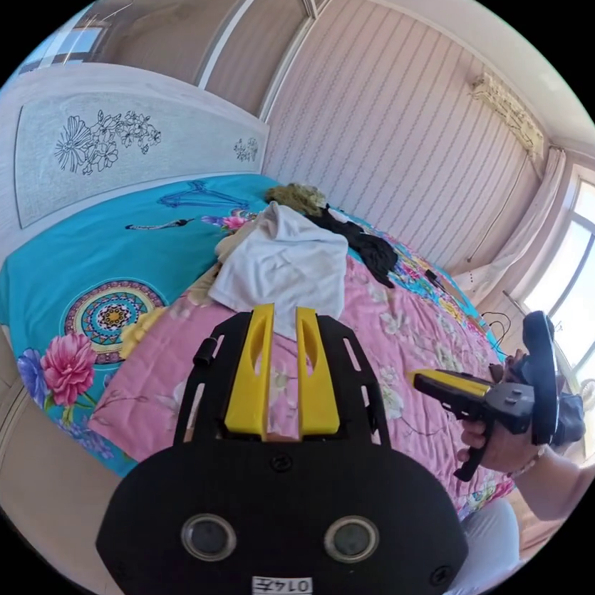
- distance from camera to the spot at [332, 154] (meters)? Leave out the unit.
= 1.766
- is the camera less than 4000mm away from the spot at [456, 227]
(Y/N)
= Y
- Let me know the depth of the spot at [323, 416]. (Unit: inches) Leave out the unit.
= 2.5
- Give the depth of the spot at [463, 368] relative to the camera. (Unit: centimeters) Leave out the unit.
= 66.6
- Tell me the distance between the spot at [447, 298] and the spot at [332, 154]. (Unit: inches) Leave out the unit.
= 68.4
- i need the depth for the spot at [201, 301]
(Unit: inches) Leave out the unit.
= 16.1
